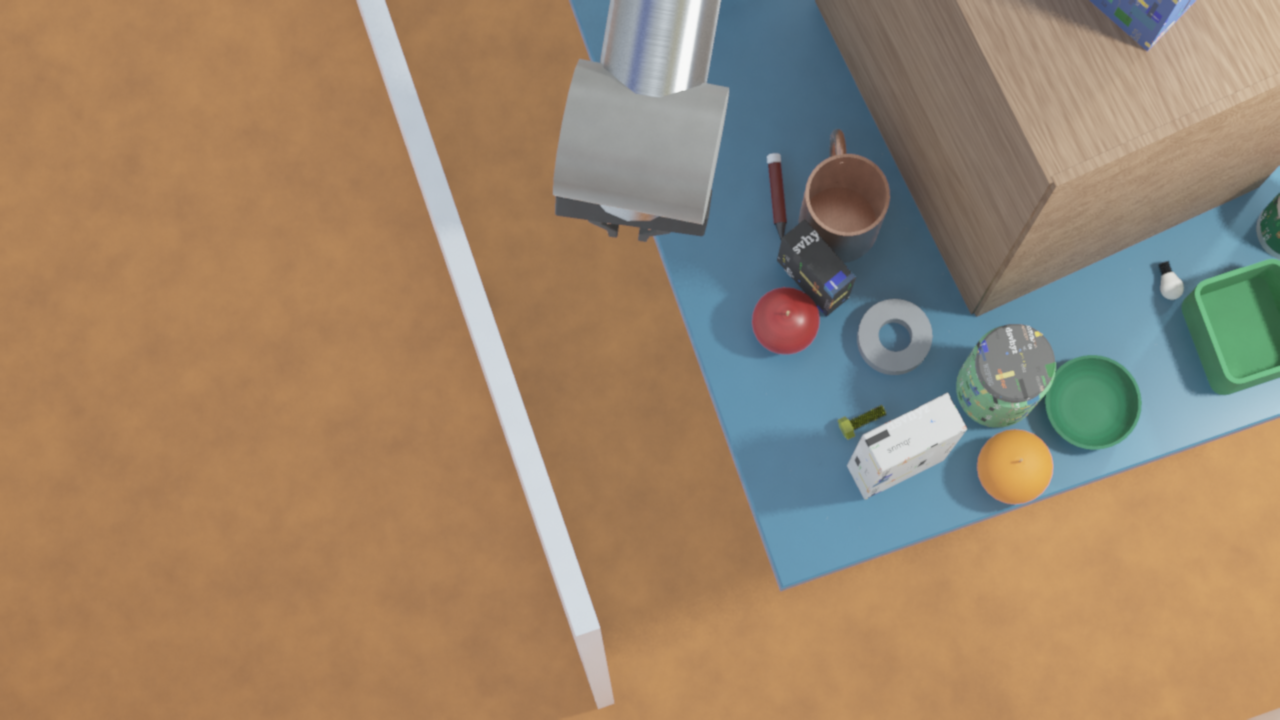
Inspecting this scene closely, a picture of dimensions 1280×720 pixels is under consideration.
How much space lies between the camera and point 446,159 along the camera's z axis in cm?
316.8

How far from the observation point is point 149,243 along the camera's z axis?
3.148m

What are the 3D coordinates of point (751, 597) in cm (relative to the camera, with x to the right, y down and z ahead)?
(13.2, 28.1, 306.6)

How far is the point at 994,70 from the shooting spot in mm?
1998

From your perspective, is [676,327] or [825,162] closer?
[825,162]

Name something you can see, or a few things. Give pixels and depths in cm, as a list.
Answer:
- mug [846, 201]: 247.4 cm
- box [906, 446]: 225.2 cm

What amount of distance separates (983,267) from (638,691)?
918 millimetres

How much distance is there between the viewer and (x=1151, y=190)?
2.205m

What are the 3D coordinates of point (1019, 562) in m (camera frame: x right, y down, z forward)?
(0.450, 0.240, 3.073)

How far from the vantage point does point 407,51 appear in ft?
10.478

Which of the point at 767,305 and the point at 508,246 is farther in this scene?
the point at 508,246

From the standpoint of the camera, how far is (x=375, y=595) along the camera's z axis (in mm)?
3067

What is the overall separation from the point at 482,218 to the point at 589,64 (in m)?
1.192

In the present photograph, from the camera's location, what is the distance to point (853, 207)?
8.114 feet

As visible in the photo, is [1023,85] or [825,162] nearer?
[1023,85]

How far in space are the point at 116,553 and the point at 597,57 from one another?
967mm

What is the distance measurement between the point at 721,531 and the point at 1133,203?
97.4 cm

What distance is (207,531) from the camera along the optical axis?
10.110ft
